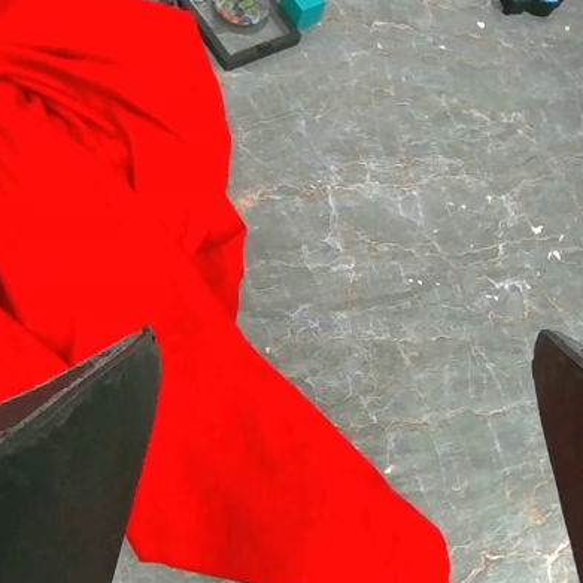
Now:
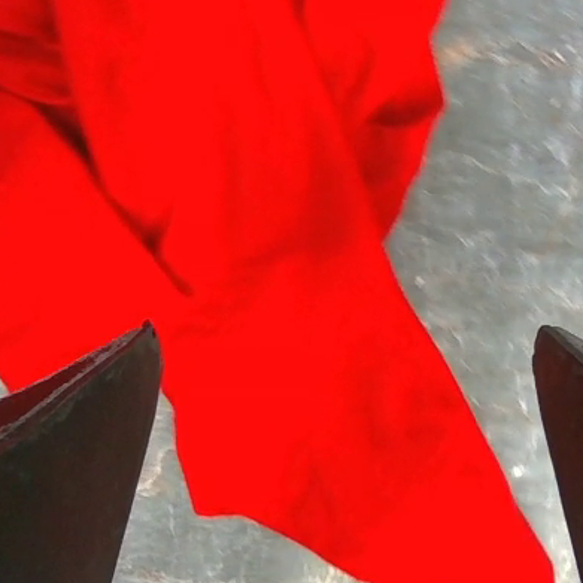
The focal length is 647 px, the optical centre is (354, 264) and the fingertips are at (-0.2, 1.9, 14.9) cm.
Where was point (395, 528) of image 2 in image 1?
[311, 539]
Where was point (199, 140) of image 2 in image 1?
[85, 278]
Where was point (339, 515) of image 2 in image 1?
[262, 541]
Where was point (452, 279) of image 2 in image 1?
[290, 342]
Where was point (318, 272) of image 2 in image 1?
[192, 354]
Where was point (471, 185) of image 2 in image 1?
[283, 277]
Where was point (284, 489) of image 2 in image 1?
[210, 531]
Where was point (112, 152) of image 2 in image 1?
[27, 299]
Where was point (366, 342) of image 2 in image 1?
[241, 394]
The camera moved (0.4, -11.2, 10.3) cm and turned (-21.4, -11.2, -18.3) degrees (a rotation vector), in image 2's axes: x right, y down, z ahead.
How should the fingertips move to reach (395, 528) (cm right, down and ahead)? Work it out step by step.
Same point in image 1: (311, 539)
Lens distortion: small
With the camera's turn undone = (311, 539) rotated by (21.4, 11.2, 18.3) degrees = (395, 280)
Parallax in y = 280 - 528 = -248 px
Pixels from centre = 280 - 264 = 16 px
Depth = (focal length * move down - pixels from centre * move ahead) / parallax = (647 * (-11.2) - 16 * 10.3) / (-248) = (-7246.4 - 164.8) / (-248) = -7411.2 / (-248) = 29.9 cm
Right of the camera = (x - centre x) * depth / focal length = (395 - 354) * 29.9 / 647 = 1.9 cm
Down from the camera = (y - centre y) * depth / focal length = (528 - 264) * 29.9 / 647 = 12.2 cm
From the fingertips = (right, down, depth) - fingertips = (1.9, 12.2, 29.9) - (-0.2, 1.9, 14.9) = (2.1, 10.3, 15.0) cm
Between the fingers? no
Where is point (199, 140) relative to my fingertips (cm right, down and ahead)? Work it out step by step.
Same point in image 1: (85, 278)
Lens distortion: small
With the camera's turn undone = (85, 278) rotated by (21.4, 11.2, 18.3) degrees = (256, -34)
Parallax in y = -34 - 140 = -174 px
Pixels from centre = -34 - 264 = -298 px
Depth = (focal length * move down - pixels from centre * move ahead) / parallax = (647 * (-11.2) - (-298) * 10.3) / (-174) = (-7246.4 - (-3069.4)) / (-174) = -4177 / (-174) = 24.0 cm
Right of the camera = (x - centre x) * depth / focal length = (199 - 354) * 24.0 / 647 = -5.7 cm
Down from the camera = (y - centre y) * depth / focal length = (140 - 264) * 24.0 / 647 = -4.6 cm
From the fingertips = (right, down, depth) - fingertips = (-5.7, -4.6, 24.0) - (-0.2, 1.9, 14.9) = (-5.5, -6.5, 9.1) cm
Between the fingers? no
